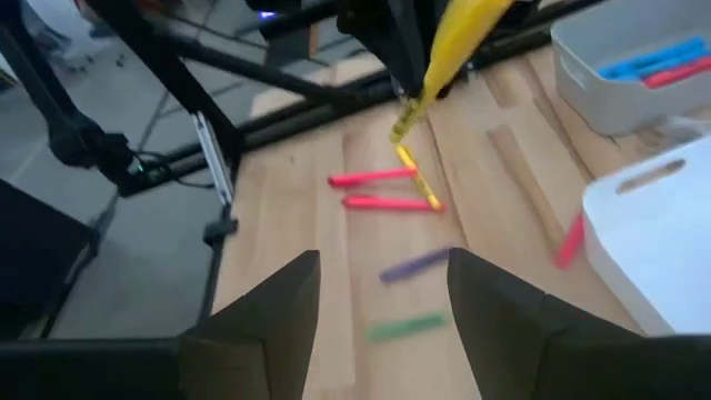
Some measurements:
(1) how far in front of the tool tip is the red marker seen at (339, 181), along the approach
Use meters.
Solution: 0.391 m
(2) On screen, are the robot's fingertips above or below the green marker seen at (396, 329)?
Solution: above
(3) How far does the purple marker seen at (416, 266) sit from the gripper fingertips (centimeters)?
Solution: 29.7 cm
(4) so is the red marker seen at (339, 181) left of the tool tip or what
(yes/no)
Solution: yes
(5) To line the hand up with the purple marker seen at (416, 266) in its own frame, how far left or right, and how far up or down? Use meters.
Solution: right by 0.059 m, down by 0.149 m
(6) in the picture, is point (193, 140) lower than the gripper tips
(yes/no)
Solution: no
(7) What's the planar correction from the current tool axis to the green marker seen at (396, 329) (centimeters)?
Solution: right by 3.4 cm, down by 19.3 cm
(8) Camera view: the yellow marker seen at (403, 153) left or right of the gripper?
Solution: right
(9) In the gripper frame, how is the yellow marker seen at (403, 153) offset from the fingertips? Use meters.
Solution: right by 0.060 m, down by 0.056 m, forward by 0.391 m
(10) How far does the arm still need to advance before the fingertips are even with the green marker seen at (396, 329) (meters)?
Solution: 0.200 m
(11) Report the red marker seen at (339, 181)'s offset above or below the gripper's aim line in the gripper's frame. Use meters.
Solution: down by 0.096 m
